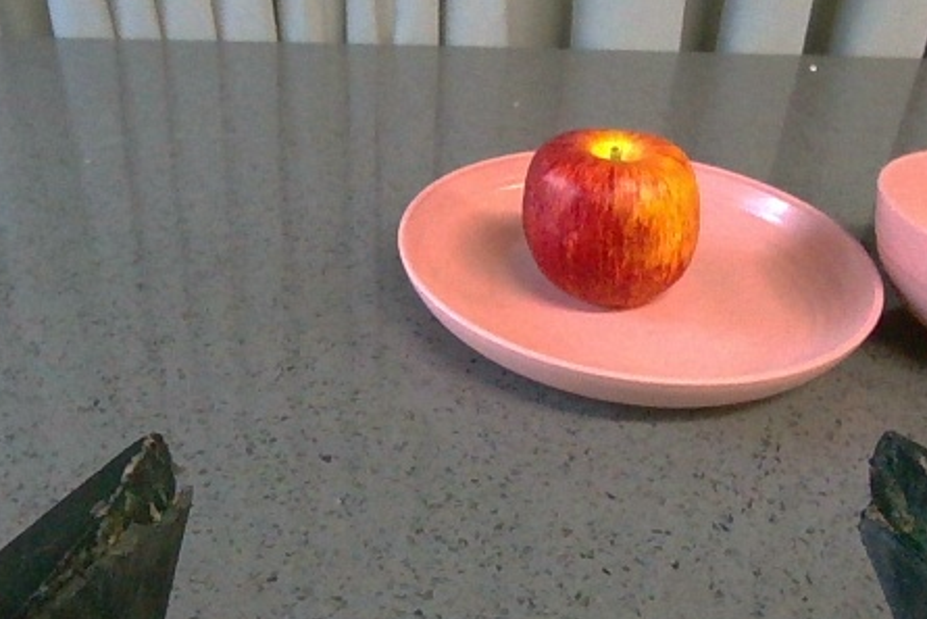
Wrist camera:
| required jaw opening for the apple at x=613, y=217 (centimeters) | 7 |
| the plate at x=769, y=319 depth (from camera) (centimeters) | 33 |
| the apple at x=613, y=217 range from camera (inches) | 12 |
